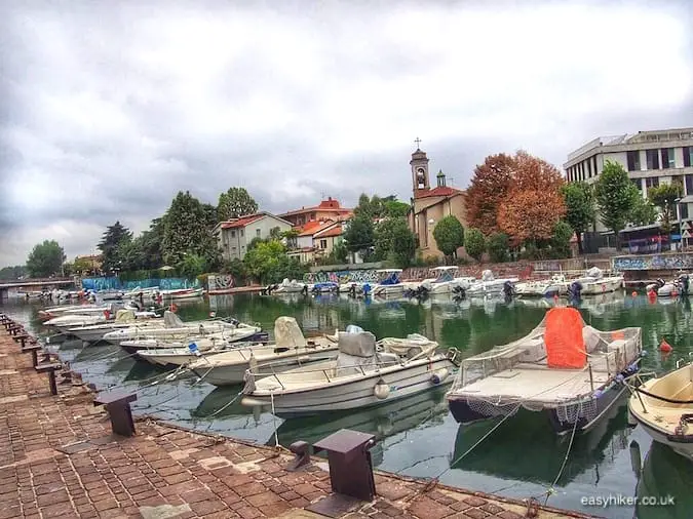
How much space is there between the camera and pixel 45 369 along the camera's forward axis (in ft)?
49.6

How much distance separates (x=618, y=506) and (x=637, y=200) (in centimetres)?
5488

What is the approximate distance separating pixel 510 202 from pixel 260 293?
3607cm

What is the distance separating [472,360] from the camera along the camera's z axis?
45.6 ft

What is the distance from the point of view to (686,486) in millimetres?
9641

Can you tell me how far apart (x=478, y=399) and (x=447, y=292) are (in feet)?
149

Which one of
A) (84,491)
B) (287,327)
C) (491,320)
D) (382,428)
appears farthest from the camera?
(491,320)

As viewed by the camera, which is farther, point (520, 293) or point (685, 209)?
point (685, 209)

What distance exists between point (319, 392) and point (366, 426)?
1.43 meters

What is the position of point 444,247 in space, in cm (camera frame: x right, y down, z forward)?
(1119, -135, 6612)

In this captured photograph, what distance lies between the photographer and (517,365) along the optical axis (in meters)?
14.6

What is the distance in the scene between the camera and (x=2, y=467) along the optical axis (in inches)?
371

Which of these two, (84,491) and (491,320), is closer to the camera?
(84,491)

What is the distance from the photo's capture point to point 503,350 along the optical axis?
1469 cm

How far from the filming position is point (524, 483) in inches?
410

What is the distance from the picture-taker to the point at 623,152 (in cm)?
6594

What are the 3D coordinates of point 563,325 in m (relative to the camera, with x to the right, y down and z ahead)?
(5.23, 1.60, 13.91)

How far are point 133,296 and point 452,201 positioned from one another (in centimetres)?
4391

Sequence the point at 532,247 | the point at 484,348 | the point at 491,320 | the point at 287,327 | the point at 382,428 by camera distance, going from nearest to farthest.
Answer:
1. the point at 382,428
2. the point at 287,327
3. the point at 484,348
4. the point at 491,320
5. the point at 532,247

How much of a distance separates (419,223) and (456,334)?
47.3 m

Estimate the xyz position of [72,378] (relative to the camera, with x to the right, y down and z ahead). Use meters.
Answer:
(-8.58, 3.74, 18.05)

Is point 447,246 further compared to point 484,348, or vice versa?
point 447,246

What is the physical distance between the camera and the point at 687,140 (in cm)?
6569
